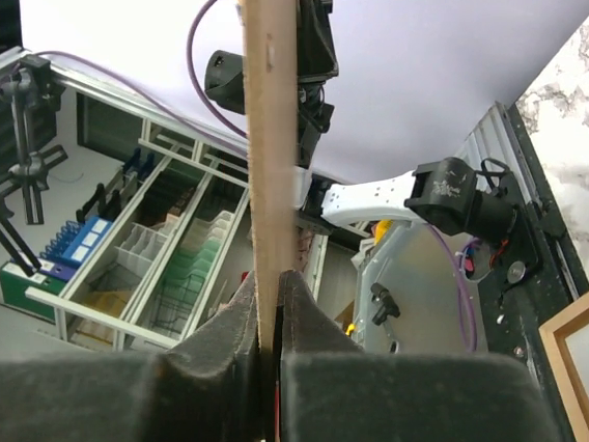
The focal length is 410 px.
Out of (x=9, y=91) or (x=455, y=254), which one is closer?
(x=455, y=254)

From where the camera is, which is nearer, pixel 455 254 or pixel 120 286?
pixel 455 254

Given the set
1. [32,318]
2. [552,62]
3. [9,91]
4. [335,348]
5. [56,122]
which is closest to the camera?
[335,348]

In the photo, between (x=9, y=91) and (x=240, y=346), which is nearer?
(x=240, y=346)

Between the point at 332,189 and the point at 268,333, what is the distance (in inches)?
23.75

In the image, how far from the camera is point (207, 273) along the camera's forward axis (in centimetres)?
238.3

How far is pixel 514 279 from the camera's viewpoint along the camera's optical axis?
1.667 ft

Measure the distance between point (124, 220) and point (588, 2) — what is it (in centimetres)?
226.2

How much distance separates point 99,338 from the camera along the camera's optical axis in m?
2.106

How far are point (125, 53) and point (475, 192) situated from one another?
69.6cm

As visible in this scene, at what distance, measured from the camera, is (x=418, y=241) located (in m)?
0.853

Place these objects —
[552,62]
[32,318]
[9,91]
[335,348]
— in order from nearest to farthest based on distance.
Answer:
1. [335,348]
2. [552,62]
3. [9,91]
4. [32,318]

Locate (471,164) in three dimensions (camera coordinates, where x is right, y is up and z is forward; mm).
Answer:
(325, 104, 747)

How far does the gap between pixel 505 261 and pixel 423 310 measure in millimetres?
209

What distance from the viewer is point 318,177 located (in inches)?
29.34

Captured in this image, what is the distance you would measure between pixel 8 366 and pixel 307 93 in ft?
1.294

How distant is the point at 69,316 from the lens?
202.3cm

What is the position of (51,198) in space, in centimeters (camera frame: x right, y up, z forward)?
(-151.8, 13.9, 252.0)

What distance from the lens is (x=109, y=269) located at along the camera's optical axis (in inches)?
89.13

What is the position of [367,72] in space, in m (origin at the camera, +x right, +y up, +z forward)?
(0.137, 0.278, 0.759)

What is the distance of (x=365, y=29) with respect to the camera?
70.9 cm

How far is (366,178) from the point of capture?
0.921m

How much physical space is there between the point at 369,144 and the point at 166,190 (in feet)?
7.047
